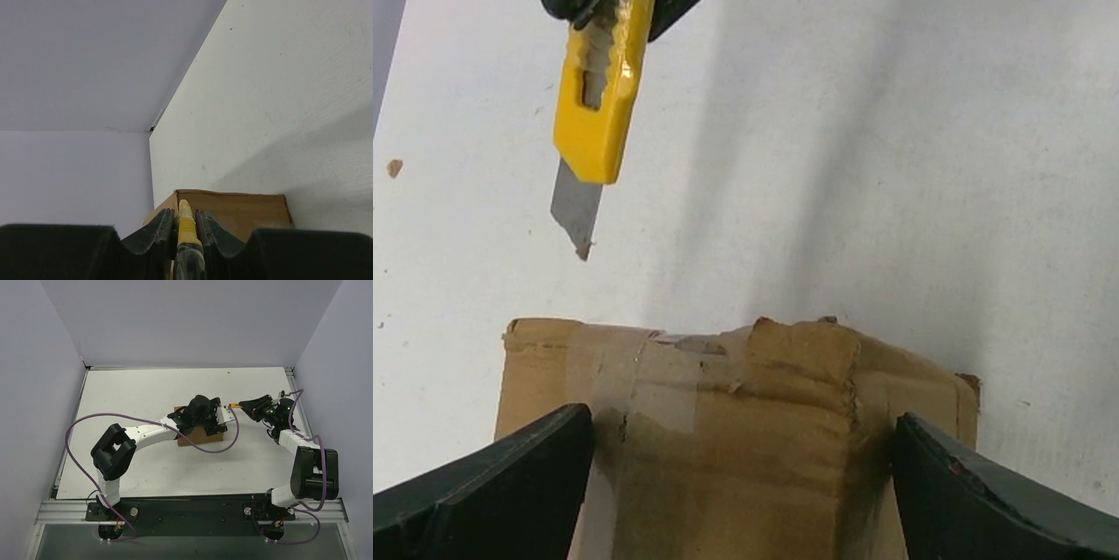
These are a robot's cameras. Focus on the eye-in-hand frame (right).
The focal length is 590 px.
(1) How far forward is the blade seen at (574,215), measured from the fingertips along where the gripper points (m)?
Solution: Around 0.048 m.
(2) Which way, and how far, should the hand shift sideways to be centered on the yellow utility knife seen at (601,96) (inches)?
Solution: Left: 1.3 in.
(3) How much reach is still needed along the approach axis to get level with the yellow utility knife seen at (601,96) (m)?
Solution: Around 0.057 m.
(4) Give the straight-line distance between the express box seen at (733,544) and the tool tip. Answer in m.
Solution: Around 0.034 m.
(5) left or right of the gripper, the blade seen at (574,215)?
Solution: Left.
